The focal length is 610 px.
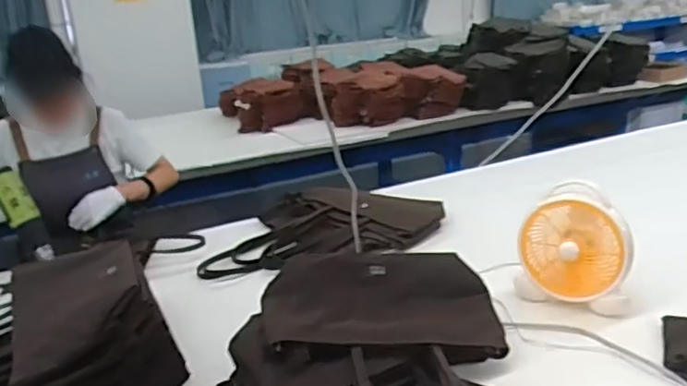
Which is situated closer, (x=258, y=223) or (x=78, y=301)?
(x=78, y=301)

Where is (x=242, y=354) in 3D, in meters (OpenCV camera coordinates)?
(-0.178, 0.283, 1.079)

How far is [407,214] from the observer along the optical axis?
184.8 centimetres

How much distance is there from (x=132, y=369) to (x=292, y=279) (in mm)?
320

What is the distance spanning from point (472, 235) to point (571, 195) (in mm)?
567

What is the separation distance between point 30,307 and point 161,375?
1.125ft

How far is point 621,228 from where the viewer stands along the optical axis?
1212 millimetres

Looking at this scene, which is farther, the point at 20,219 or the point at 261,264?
the point at 20,219

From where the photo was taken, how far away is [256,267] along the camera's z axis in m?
1.733

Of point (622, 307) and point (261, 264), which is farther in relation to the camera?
point (261, 264)

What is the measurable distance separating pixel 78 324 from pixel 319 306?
1.640 ft

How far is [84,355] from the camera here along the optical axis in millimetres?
1041

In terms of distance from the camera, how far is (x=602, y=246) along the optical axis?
1.264m

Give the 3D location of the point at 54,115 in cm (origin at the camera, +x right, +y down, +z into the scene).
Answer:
(-89.2, -23.7, 188.9)

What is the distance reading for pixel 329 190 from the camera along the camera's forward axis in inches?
83.42

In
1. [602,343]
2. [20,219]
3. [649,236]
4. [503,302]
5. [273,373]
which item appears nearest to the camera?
[273,373]

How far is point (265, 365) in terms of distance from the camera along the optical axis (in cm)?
101.8

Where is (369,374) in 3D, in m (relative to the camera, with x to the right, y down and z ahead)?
(0.043, 0.298, 1.008)

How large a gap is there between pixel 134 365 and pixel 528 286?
829 mm

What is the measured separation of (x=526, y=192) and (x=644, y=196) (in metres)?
0.382

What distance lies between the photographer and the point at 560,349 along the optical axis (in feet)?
3.751

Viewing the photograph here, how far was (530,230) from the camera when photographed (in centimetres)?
134.6

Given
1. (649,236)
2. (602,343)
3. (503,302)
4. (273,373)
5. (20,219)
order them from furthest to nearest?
(20,219)
(649,236)
(503,302)
(602,343)
(273,373)
